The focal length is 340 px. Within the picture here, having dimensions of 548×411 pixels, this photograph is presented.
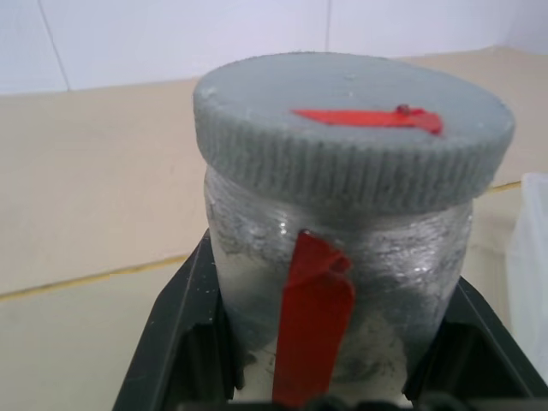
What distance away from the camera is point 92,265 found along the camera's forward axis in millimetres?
184

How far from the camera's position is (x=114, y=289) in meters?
0.171

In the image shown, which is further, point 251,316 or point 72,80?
point 72,80

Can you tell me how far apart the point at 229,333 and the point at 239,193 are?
0.028m

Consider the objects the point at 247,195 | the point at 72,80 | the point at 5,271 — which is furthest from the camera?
the point at 72,80

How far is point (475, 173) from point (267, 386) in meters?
0.053

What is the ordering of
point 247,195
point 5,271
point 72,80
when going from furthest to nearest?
point 72,80 > point 5,271 > point 247,195

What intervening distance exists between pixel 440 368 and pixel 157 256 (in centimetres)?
16.0

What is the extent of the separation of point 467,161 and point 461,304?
1.19 inches

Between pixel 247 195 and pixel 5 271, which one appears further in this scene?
pixel 5 271

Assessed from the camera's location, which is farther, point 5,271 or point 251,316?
point 5,271

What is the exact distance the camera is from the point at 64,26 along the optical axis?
0.444 m

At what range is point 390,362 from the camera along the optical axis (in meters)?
0.060

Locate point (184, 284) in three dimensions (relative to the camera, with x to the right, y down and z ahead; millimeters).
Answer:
(-18, 15, 66)

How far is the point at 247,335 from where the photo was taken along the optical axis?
0.061 metres

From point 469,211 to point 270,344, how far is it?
1.66 inches

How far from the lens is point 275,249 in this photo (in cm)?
5.5

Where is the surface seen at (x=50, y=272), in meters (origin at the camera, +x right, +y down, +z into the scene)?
(-0.121, 0.035, 0.179)

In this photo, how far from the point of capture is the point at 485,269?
18.3cm

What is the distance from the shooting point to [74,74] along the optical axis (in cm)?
47.7

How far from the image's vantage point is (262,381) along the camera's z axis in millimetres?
65

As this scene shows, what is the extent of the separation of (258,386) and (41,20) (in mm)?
555

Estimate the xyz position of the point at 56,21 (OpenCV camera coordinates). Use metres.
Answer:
(-0.291, -0.249, 0.439)
